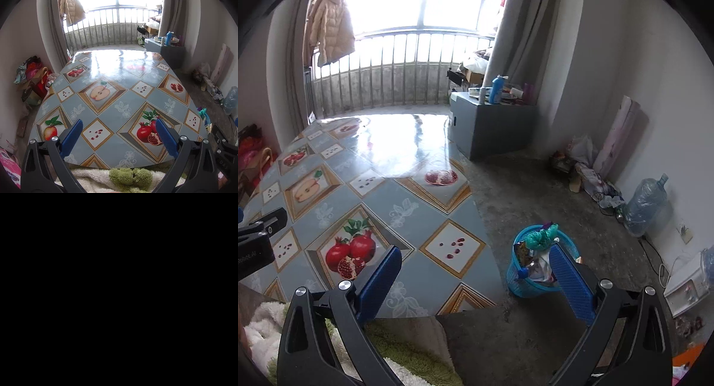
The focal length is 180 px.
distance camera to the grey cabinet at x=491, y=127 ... 46in
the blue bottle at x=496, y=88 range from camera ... 39in
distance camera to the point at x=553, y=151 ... 55in
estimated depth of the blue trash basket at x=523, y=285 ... 21in
